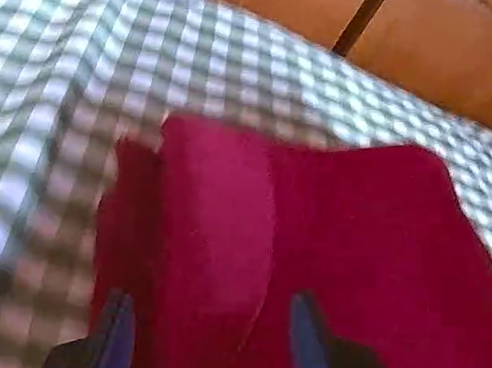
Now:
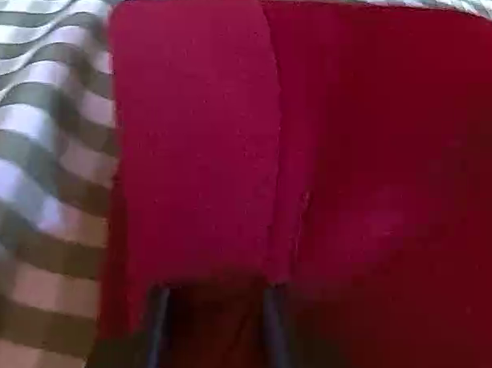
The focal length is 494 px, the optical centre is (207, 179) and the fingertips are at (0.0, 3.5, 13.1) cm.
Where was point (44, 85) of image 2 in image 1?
[26, 165]
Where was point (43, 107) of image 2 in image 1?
[25, 184]
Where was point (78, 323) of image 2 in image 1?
[41, 349]
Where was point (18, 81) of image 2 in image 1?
[0, 152]
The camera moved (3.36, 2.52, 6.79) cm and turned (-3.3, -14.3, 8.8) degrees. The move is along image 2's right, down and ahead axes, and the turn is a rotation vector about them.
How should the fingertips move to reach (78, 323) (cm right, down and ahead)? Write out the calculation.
In image 1: (41, 349)
Lens distortion: large, but it mostly cancels out here
Corrected for the turn = (41, 349) rotated by (3.3, 14.3, -8.8) degrees = (195, 324)
Parallax in x = 195 - 78 = 117 px
Pixels from centre = 195 - 207 = -12 px
Depth = (focal length * move right - pixels from centre * move ahead) / parallax = (494 * 3.36 - (-12) * 6.79) / 117 = (1659.84 - (-81.48)) / 117 = 1741.32 / 117 = 14.9 cm
Right of the camera: about -4.1 cm
Down from the camera: about 4.6 cm
From the fingertips = (right, down, depth) - fingertips = (-4.1, 4.6, 14.9) - (0.0, 3.5, 13.1) = (-4.1, 1.1, 1.8) cm
Between the fingers? no
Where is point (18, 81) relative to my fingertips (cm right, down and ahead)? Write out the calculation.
In image 1: (0, 152)
Lens distortion: large, but it mostly cancels out here
Corrected for the turn = (0, 152) rotated by (3.3, 14.3, -8.8) degrees = (129, 147)
Parallax in x = 129 - 18 = 111 px
Pixels from centre = 129 - 207 = -78 px
Depth = (focal length * move right - pixels from centre * move ahead) / parallax = (494 * 3.36 - (-78) * 6.79) / 111 = (1659.84 - (-529.62)) / 111 = 2189.46 / 111 = 19.7 cm
Right of the camera: about -8.1 cm
Down from the camera: about -4.2 cm
From the fingertips = (right, down, depth) - fingertips = (-8.1, -4.2, 19.7) - (0.0, 3.5, 13.1) = (-8.1, -7.7, 6.6) cm
Between the fingers? no
